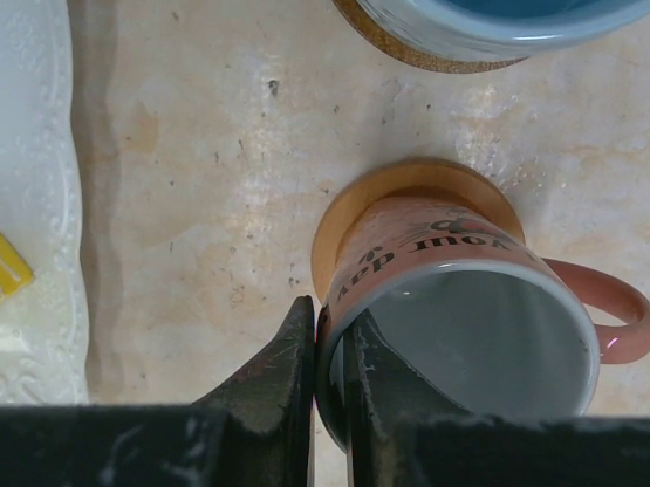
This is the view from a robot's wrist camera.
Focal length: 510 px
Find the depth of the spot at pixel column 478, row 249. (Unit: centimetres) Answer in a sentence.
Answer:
From the viewpoint of this photo, the spot at pixel column 478, row 249 is 11.0 cm away.
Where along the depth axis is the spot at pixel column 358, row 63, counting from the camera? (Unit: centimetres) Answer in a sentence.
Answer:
The spot at pixel column 358, row 63 appears at a camera distance of 19.2 cm.
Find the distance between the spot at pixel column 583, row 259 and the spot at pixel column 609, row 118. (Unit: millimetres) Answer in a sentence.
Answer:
The direct distance between the spot at pixel column 583, row 259 and the spot at pixel column 609, row 118 works out to 60 mm.
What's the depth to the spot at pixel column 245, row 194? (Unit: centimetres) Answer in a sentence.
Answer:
From where the picture was taken, the spot at pixel column 245, row 194 is about 21.4 cm away.
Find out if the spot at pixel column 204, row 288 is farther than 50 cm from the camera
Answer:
no
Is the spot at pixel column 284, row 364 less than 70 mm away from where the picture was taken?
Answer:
no
